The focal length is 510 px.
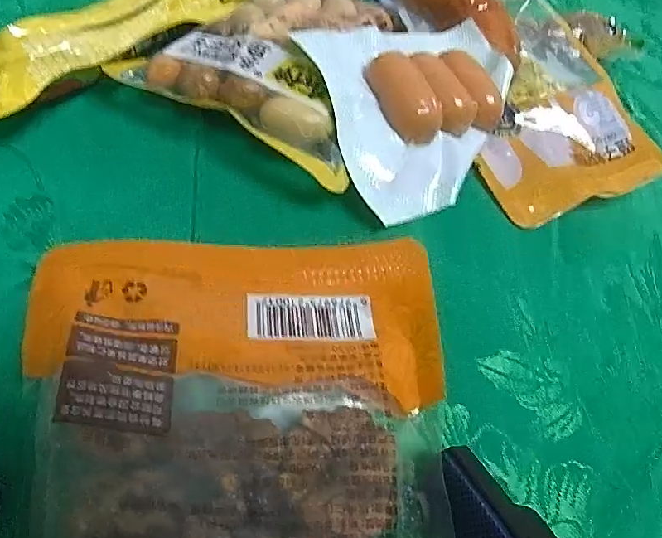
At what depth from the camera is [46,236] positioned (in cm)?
13.2

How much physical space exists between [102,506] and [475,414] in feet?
0.31

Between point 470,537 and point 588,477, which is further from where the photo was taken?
point 588,477

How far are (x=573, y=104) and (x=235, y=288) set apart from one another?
0.16m

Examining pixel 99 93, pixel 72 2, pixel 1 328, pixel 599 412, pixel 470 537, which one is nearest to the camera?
pixel 470 537

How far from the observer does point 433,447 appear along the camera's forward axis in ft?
0.39

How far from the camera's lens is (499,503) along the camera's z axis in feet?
0.29

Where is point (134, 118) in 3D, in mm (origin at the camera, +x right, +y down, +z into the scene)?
(-67, -54, 165)

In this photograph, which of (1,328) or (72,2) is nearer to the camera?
(1,328)

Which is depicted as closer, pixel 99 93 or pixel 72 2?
pixel 99 93

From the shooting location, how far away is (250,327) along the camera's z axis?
0.12 metres

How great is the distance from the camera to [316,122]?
5.88 inches

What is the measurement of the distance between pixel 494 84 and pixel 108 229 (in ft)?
0.48

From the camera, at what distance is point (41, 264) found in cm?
12.4

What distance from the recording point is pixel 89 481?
0.09 meters

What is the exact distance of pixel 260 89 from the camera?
0.496ft

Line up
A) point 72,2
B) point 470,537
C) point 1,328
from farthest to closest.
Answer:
point 72,2, point 1,328, point 470,537

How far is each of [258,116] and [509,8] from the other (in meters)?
0.15

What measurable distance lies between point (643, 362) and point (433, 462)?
0.10m

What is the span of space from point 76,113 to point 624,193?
0.21 meters

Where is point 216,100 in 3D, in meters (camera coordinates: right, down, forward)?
(-0.035, -0.054, 0.155)

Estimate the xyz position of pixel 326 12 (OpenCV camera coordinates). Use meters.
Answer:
(0.003, -0.100, 0.184)

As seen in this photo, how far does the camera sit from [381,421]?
0.11m
